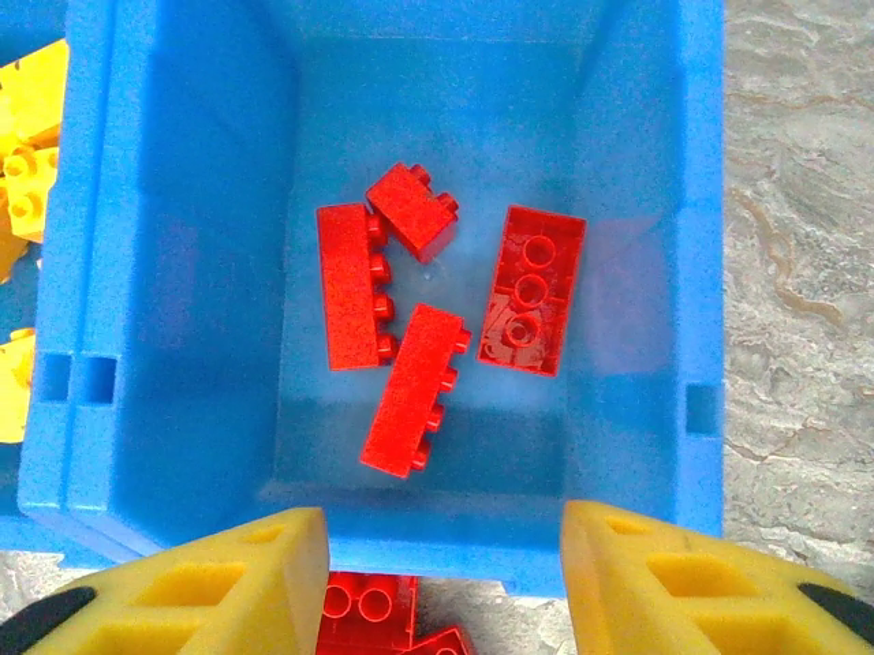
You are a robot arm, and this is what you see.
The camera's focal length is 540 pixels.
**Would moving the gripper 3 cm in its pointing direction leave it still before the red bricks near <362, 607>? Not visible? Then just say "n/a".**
yes

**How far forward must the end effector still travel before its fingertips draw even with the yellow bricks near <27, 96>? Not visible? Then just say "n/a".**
16.4 cm

